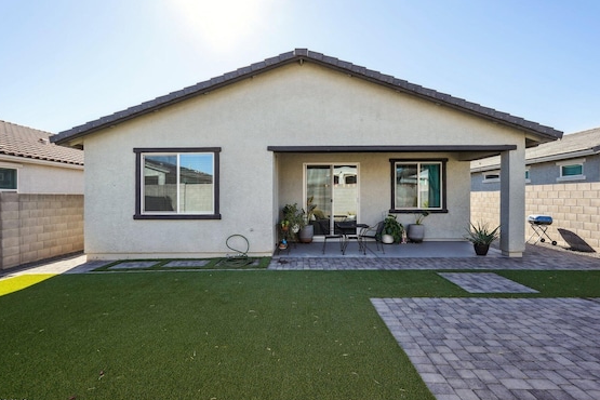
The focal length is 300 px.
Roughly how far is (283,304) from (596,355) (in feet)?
12.7

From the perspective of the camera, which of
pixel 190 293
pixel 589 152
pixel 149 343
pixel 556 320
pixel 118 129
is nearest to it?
pixel 149 343

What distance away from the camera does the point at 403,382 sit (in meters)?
2.85

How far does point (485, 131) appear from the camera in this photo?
8.09m

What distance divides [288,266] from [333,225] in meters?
3.62

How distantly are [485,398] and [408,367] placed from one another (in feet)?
2.25

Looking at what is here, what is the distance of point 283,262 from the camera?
305 inches

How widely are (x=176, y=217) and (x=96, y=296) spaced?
306 centimetres

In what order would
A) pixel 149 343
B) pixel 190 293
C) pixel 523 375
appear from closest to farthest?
pixel 523 375 < pixel 149 343 < pixel 190 293

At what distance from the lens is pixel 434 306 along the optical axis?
4.84 m

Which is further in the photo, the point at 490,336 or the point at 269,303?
the point at 269,303

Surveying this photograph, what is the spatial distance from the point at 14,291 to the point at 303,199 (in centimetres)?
757

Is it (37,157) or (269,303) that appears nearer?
(269,303)

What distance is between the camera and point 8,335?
12.6 feet

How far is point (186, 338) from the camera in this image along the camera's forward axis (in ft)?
12.2

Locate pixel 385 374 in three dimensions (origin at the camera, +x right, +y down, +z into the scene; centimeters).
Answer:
(84, 172, 296)

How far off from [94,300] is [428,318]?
18.1ft

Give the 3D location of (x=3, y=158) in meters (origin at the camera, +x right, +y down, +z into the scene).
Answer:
(-9.58, -1.35, 9.52)

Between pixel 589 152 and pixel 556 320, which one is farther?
pixel 589 152

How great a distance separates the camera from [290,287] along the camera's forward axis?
580 centimetres

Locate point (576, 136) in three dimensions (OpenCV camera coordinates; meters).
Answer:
(15.78, -3.61, 17.08)

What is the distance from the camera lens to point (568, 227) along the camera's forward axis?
9.77 m

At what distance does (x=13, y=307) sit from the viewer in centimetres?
481
